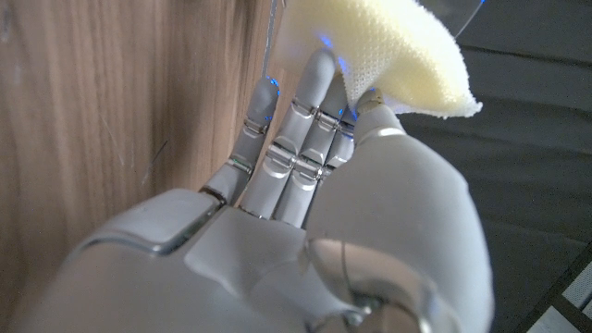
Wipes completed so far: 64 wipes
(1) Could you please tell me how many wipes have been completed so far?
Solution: So far, 64 wipes have been completed.
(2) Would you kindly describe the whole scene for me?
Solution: A grey robotic hand with jointed fingers is holding a soft, pale yellow piece of material. On the left is a brown surface that looks like wood, and on the right is a dark area.
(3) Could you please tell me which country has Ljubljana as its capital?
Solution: Ljubljana is the capital of Slovenia.
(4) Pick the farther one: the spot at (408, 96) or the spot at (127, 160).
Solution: spot at (127, 160)
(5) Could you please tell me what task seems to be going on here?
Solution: Possibly wiping something with a cloth.
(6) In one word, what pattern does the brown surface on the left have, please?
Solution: Woodgrain
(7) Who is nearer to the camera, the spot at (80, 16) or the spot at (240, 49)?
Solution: spot at (80, 16)
